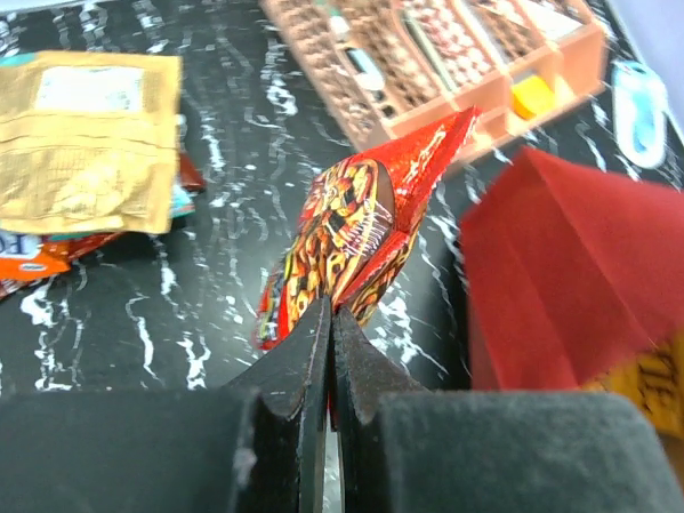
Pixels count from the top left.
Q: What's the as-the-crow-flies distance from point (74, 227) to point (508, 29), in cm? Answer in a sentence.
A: Between point (74, 227) and point (508, 29), the distance is 53.8 cm.
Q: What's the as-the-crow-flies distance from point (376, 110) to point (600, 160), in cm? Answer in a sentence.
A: Between point (376, 110) and point (600, 160), the distance is 34.2 cm.
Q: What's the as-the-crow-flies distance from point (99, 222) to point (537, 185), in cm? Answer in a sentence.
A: Between point (99, 222) and point (537, 185), the distance is 39.0 cm.
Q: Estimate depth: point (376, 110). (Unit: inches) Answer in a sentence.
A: Relative to the camera, point (376, 110) sits at a depth of 17.9 in.
